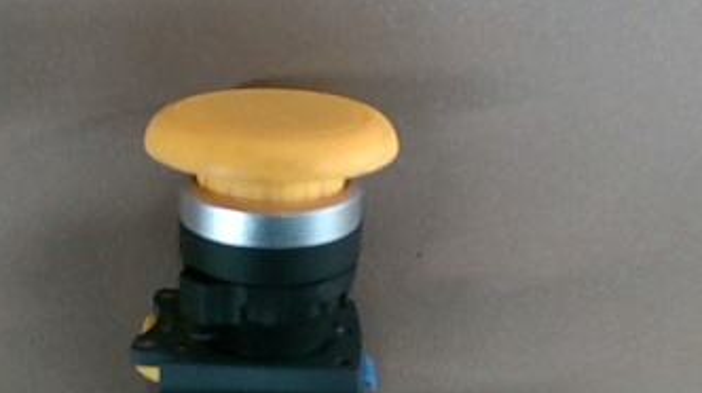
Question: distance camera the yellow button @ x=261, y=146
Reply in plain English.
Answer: The camera is separated from the yellow button @ x=261, y=146 by 12.3 cm.

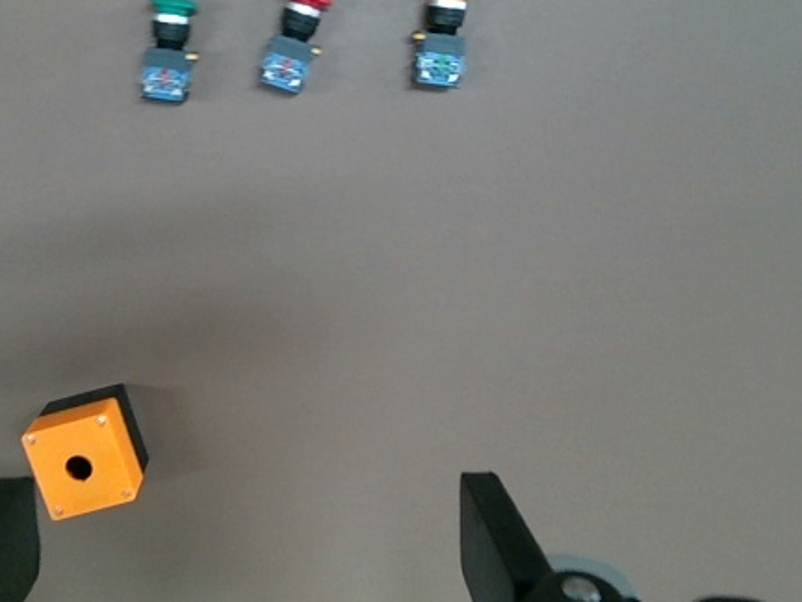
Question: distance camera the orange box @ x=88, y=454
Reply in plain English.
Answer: The camera is separated from the orange box @ x=88, y=454 by 57.3 cm.

